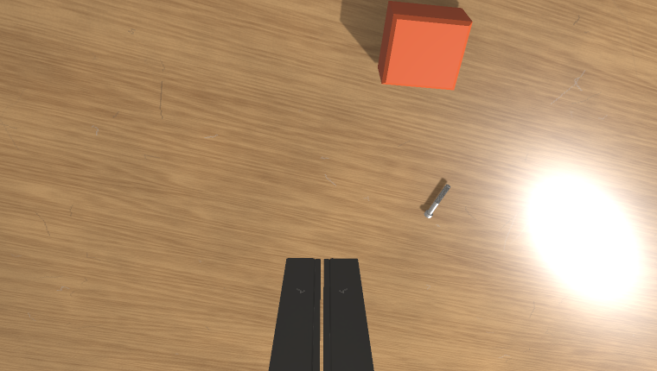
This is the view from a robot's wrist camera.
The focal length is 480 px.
Check which of the bolt at x=436, y=202 and the block at x=423, y=45 is farther from the camera.
A) the block
B) the bolt

B

Checking: how far is pixel x=290, y=244 from my camera right now?
A) 29 cm
B) 18 cm

A

what is distance between pixel x=367, y=9 and the bolt at x=436, y=202
A) 7 cm
B) 11 cm
C) 4 cm
D) 3 cm

B

Which sits in front relative to the camera, pixel x=221, y=29 or pixel x=538, y=223?
A) pixel x=221, y=29
B) pixel x=538, y=223

A

Could you check which is nearer to the camera, pixel x=546, y=239 or pixel x=367, y=9?
A) pixel x=367, y=9
B) pixel x=546, y=239

A

What distance separates pixel x=543, y=363 from the camera?
A) 64 cm
B) 111 cm
C) 37 cm
D) 191 cm

C

Find the real distance, not the image one, between pixel x=546, y=239 and the block at x=423, y=45.
A) 5 cm
B) 9 cm
C) 3 cm
D) 16 cm

D

camera to pixel x=531, y=250 distance pls
A) 14 cm
B) 30 cm

B

